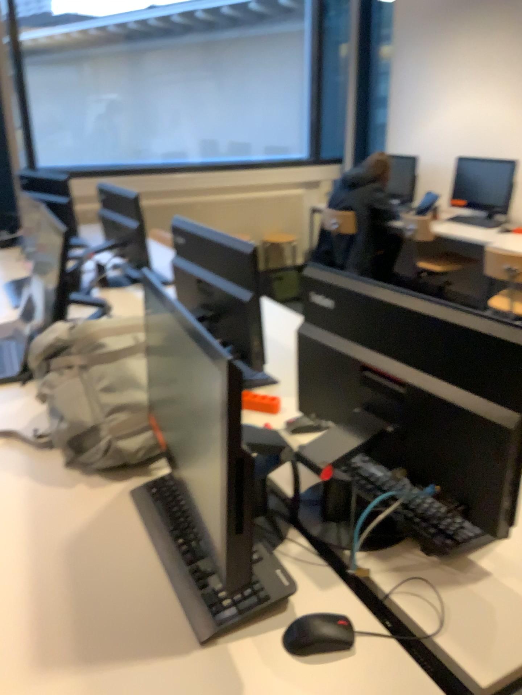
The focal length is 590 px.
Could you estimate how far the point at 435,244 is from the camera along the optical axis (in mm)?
4465

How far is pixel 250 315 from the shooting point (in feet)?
5.58

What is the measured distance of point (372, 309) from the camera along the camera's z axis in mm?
1164

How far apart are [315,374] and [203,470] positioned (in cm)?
48

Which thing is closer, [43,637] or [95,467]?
[43,637]

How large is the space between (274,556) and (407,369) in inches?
16.8

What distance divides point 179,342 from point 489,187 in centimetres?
398

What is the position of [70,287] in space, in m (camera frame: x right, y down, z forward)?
(-0.85, -0.24, 2.64)

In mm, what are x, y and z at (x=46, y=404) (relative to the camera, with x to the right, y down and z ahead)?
(-538, 163, 1474)

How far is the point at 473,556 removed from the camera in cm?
110

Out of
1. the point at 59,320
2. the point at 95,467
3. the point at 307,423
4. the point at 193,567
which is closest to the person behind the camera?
the point at 193,567

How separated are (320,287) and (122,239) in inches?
72.8

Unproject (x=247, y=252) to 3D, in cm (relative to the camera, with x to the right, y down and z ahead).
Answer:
(-4, -25, 165)

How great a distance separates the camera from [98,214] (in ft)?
9.57

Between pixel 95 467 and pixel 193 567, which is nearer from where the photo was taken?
pixel 193 567

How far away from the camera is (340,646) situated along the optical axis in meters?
0.89

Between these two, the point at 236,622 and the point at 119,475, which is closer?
the point at 236,622

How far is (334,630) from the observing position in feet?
2.97

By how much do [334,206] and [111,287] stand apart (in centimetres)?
257

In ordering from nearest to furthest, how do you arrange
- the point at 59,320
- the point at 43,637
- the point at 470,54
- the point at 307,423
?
the point at 43,637
the point at 307,423
the point at 59,320
the point at 470,54

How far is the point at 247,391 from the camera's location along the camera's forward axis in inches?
63.1

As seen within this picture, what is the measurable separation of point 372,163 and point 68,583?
4380 mm

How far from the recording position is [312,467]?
1.17 metres
